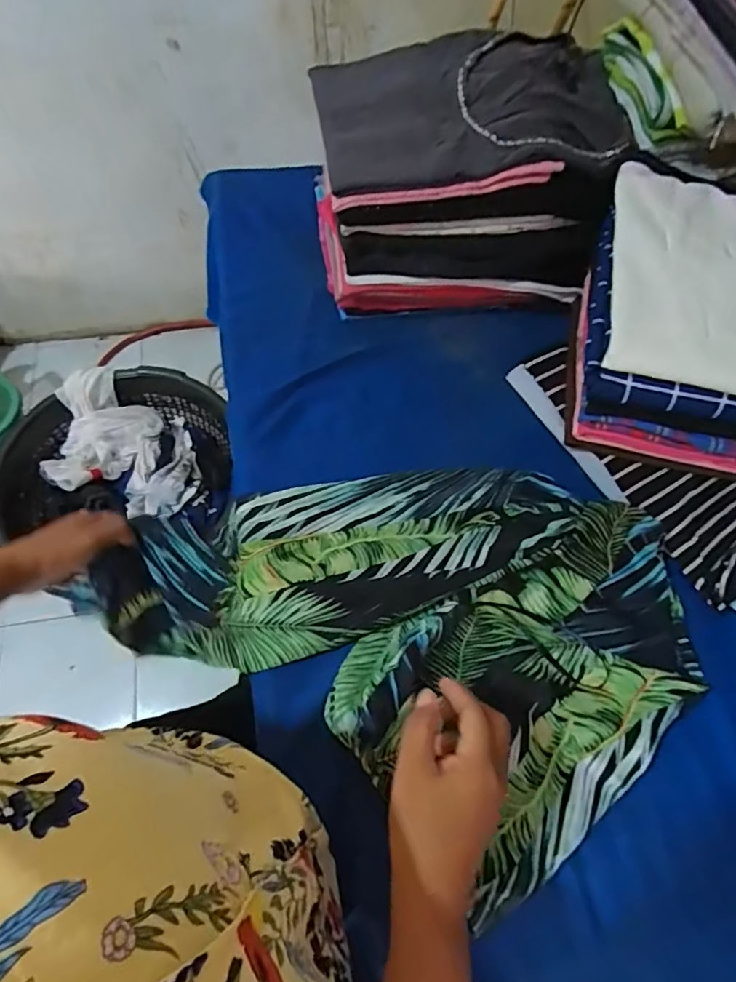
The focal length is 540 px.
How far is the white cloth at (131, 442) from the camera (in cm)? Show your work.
Endpoints: (40, 471), (201, 471)
Actual size ≈ 33.9 cm
Apparent size = 201 - 40 = 161 px
Distance = focal length · actual size / apparent size = 540 · 33.9 / 161 = 113.7 cm
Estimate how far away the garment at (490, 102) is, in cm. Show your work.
Endpoints: (319, 120), (614, 96)
Actual size ≈ 29.5 cm
Apparent size = √((614 - 319)² + (120 - 96)²) = 296 px
Distance = focal length · actual size / apparent size = 540 · 29.5 / 296 = 53.8 cm
